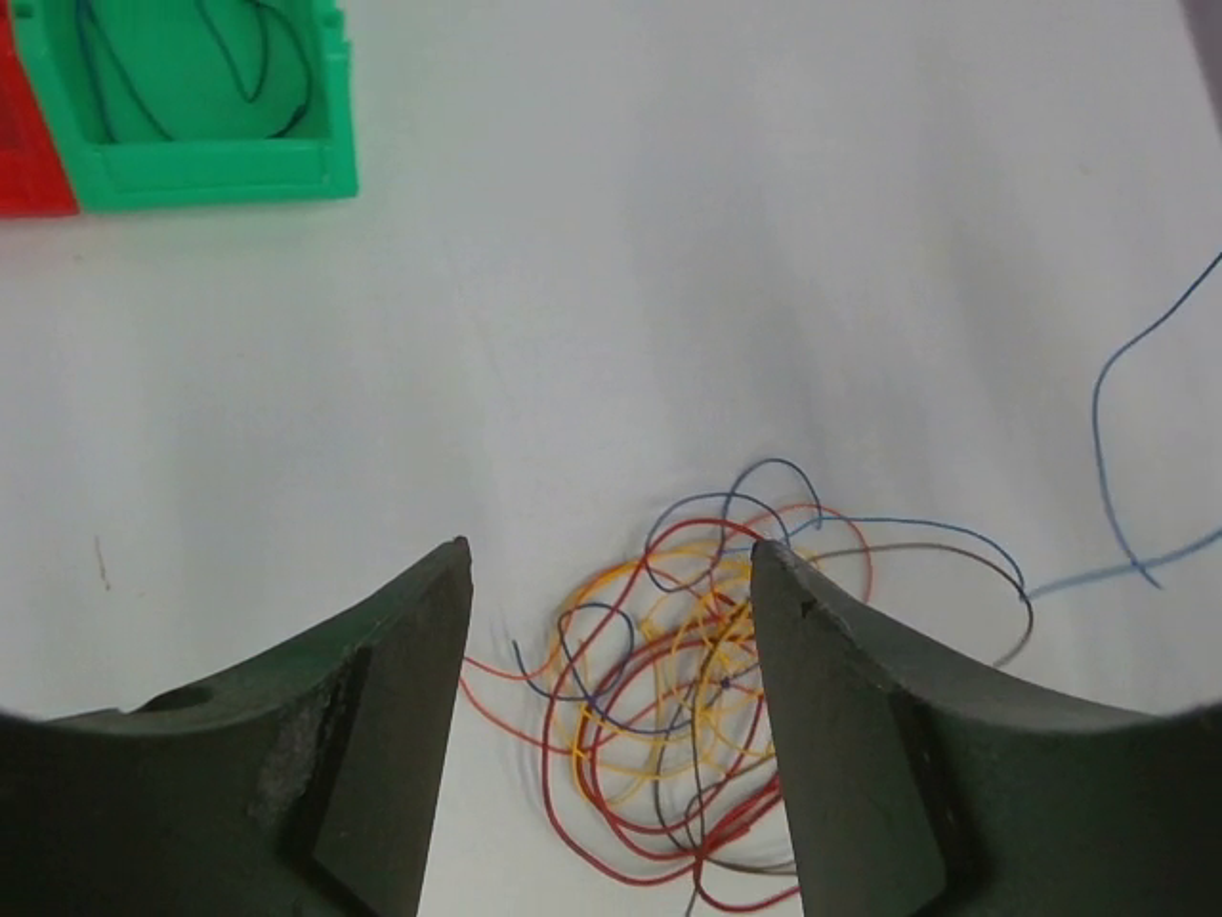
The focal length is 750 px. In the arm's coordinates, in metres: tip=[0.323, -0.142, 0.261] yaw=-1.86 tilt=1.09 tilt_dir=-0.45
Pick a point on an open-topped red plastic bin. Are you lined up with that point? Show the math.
Open-topped red plastic bin: pixel (35, 190)
Where the gripper would land if lowered straight down: (469, 583)
Gap right in the image ≈ -0.194 m
Gap up in the image ≈ 0.164 m
Image right, in the arm's axes = (cos(yaw), sin(yaw)) = (cos(-1.86), sin(-1.86)) = (-0.285, -0.958)
Image up, in the arm's axes = (-sin(yaw), cos(yaw)) = (0.958, -0.285)
Move = gap right × image right + gap up × image up = -0.194 × (-0.285, -0.958) + 0.164 × (0.958, -0.285) = (0.212, 0.139) m
Target = tip + move = (0.323, -0.142) + (0.212, 0.139) = (0.535, -0.003) m
Length of the move = √(0.212² + 0.139²) = 0.254 m
Lined up (within 0.02 m)? 0.254 ≥ 0.02, so no
